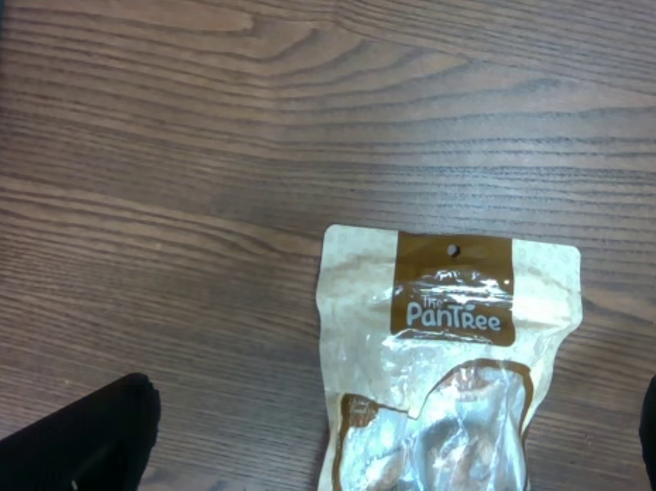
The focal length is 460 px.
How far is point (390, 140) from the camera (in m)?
0.274
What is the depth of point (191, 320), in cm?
27.8
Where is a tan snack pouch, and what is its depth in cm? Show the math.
Location: (450, 364)
Edges: (320, 357), (555, 357)
Span in the image = 555 - 320 = 235 px
Physical span ≈ 14.1 cm
Depth = focal length · physical span / span in the image = 460 · 14.1 / 235 = 27.6 cm
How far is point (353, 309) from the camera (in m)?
0.259
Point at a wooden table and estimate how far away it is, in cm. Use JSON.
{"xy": [363, 110], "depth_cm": 27.2}
